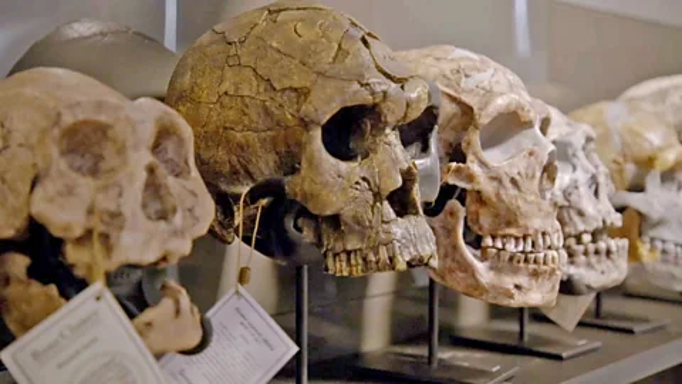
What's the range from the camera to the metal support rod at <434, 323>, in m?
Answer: Its depth is about 1.238 meters.
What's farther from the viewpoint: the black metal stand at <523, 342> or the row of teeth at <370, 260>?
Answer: I think the black metal stand.
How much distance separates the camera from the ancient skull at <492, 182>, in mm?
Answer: The ancient skull at <492, 182> sits about 1176 millimeters away.
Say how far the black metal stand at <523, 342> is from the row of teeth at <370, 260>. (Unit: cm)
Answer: Around 35.5 centimeters, point to point.
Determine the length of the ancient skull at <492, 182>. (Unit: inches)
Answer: Around 7.9 inches, longest side.
